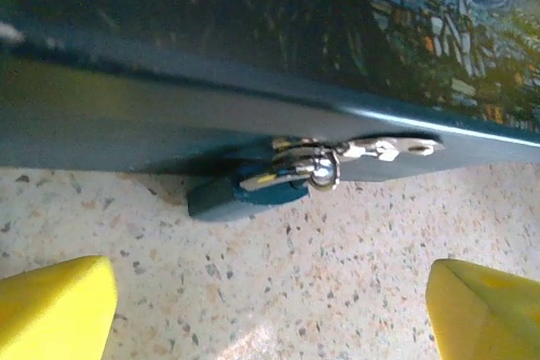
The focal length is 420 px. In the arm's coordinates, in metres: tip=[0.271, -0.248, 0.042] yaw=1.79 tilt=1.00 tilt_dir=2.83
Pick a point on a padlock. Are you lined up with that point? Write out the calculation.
Padlock: at (234, 195)
Going straight down, the gripper lands at: (200, 278)
Offset right in the image ≈ -0.006 m (measured in the arm's xy plane; from this camera angle, the point appears right of the landing spot)
Offset up in the image ≈ 0.019 m
Image right, in the arm's axes = (cos(yaw), sin(yaw)) = (cos(1.79), sin(1.79)) = (-0.217, 0.976)
Image up, in the arm's axes = (-sin(yaw), cos(yaw)) = (-0.976, -0.217)
Move = offset right × image right + offset up × image up = -0.006 × (-0.217, 0.976) + 0.019 × (-0.976, -0.217) = (-0.017, -0.010) m
Target = tip + move = (0.271, -0.248) + (-0.017, -0.010) = (0.254, -0.258) m
Distance to move = √((-0.017)² + (-0.010)²) = 0.01972 m
Lined up (within 0.02 m)? 0.01972 < 0.02, so yes
